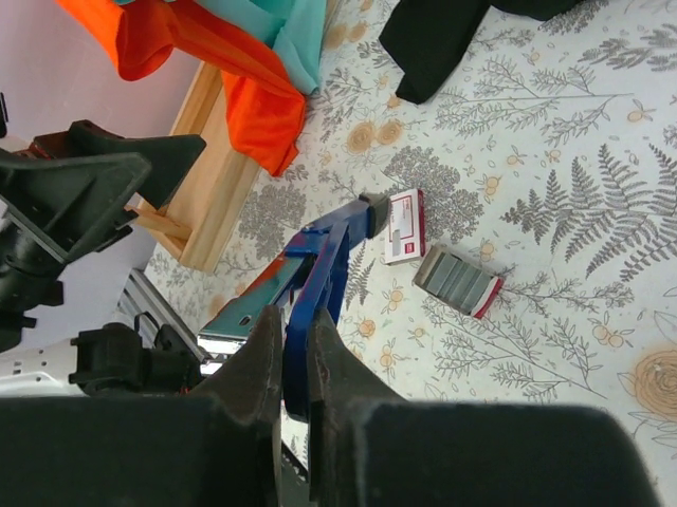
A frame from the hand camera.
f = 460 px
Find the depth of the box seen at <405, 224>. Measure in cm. about 44.1 centimeters
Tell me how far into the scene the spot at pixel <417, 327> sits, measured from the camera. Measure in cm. about 41.6 centimeters
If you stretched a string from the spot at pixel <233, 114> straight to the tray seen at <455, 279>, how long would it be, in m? about 0.415 meters
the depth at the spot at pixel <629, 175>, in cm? about 34.0 centimeters
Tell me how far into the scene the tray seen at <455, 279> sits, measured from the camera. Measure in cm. about 39.7 centimeters
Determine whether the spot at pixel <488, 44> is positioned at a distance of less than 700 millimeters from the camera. yes
